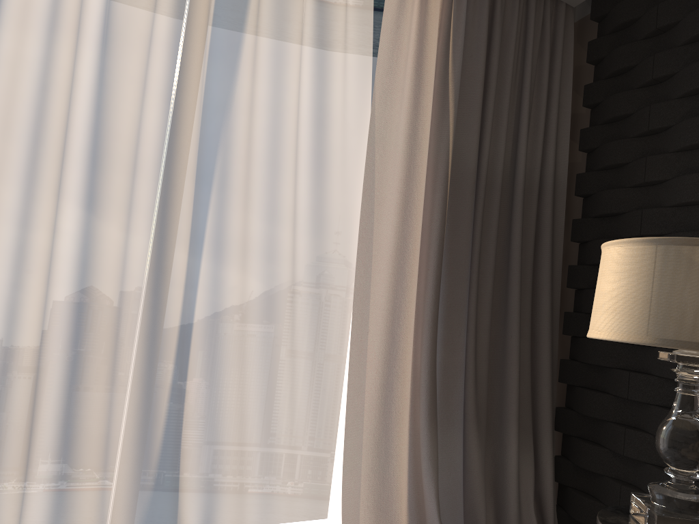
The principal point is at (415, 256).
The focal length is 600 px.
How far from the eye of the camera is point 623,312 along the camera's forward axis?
1286 millimetres

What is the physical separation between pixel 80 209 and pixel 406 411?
4.04 ft

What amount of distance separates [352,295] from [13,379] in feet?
3.40

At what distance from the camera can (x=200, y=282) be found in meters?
1.91

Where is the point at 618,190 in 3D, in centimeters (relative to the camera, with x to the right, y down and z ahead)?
(80, -26, 236)

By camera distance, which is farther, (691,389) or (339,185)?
(339,185)

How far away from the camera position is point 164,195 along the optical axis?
1.82 m

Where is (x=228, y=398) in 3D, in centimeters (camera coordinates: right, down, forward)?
(-59, 45, 189)

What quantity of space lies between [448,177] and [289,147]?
0.61m

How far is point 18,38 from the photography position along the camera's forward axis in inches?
63.1

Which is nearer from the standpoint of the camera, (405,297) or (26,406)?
(26,406)

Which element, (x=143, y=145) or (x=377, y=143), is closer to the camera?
(x=143, y=145)

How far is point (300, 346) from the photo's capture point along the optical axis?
6.85 feet

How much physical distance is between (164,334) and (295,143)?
75cm

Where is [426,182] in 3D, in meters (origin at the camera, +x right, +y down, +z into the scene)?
(0.04, -0.29, 2.35)

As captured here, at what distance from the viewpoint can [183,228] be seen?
71.0 inches

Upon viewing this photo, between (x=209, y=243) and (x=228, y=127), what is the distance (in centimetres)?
38

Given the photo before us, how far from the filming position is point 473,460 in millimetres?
2254

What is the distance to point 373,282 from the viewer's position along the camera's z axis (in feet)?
7.16

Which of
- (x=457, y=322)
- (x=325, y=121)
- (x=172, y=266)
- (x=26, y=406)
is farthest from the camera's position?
(x=457, y=322)

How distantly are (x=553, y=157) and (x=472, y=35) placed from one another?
63cm

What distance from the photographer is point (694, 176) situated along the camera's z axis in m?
2.02

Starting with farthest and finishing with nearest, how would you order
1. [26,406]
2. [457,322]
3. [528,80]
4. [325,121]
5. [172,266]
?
[528,80] → [457,322] → [325,121] → [172,266] → [26,406]
